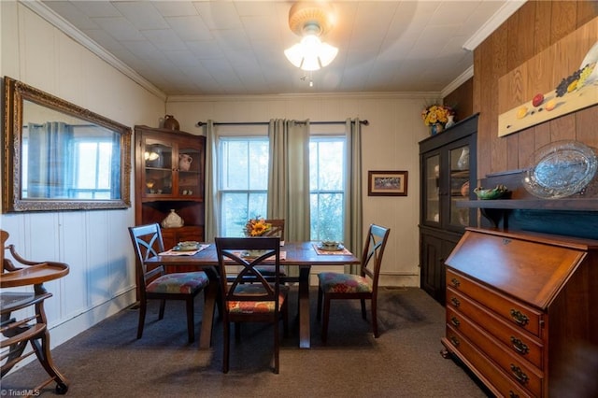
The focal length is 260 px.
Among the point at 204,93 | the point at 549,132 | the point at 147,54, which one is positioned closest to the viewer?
the point at 549,132

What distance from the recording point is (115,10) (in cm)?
204

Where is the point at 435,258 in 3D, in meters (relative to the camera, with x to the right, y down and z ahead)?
(1.62, 0.70, 3.10)

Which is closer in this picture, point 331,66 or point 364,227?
point 331,66

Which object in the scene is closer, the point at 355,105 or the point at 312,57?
the point at 312,57

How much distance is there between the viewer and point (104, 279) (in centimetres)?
261

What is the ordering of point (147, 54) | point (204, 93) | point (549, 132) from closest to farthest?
point (549, 132)
point (147, 54)
point (204, 93)

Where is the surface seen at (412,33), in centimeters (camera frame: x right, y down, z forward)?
(99, -145, 228)

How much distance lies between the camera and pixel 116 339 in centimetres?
221

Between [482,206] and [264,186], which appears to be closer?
[482,206]

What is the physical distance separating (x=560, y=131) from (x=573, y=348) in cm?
123

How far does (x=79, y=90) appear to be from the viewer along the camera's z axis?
2.35 meters

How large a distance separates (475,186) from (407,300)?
1.51 meters

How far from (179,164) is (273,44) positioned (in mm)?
1921

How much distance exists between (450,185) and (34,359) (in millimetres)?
3934

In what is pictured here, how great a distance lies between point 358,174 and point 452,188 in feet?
3.73

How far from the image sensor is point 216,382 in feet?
5.57

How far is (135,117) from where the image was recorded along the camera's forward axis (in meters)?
3.10

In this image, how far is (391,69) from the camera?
2.95m

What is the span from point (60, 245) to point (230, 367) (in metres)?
1.69

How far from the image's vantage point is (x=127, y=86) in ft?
9.75

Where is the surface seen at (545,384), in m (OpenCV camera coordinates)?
(1.12, 0.84, 1.19)

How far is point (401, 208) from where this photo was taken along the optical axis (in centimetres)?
362
